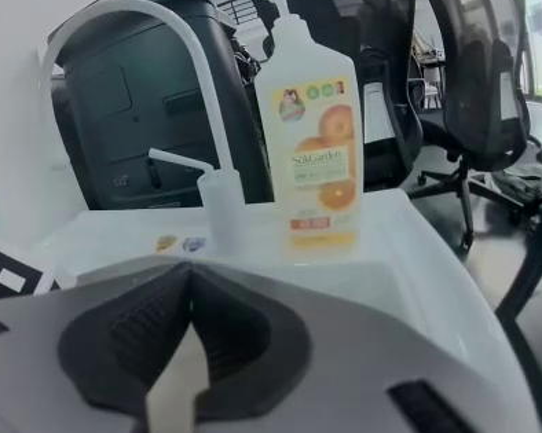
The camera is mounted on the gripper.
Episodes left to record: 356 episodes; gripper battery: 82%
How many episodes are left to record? There are 356 episodes left to record.
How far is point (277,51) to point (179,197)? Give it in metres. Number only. 0.45
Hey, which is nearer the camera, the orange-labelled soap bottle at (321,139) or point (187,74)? orange-labelled soap bottle at (321,139)
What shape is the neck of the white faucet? A curved arch
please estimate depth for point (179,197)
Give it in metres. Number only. 0.52
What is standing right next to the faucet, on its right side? A pump bottle with an orange label
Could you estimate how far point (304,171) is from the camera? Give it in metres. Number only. 0.21
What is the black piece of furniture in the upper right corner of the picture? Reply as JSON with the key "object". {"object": "office chair"}
